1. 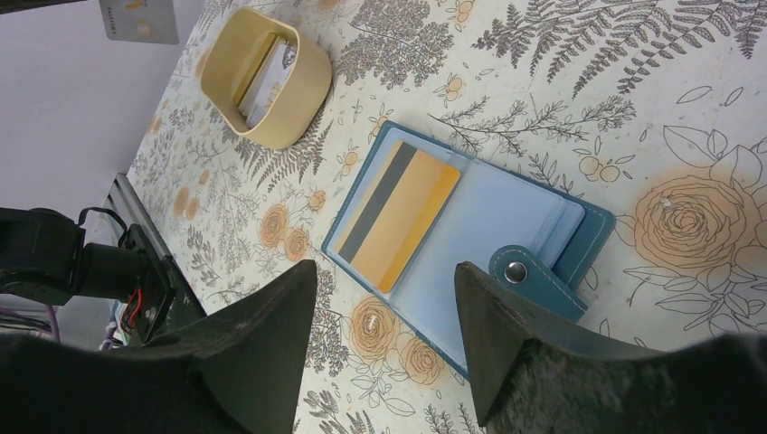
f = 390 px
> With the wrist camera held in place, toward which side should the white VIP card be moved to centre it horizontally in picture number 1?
Right.
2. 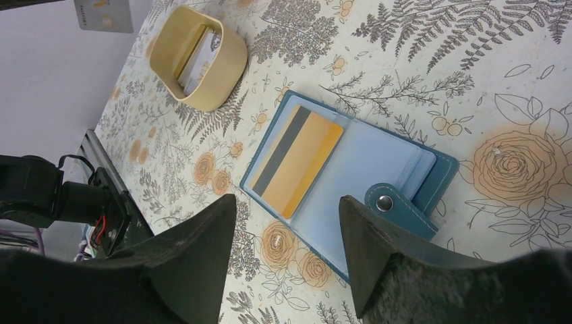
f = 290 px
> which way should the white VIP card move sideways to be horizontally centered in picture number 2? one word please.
Right.
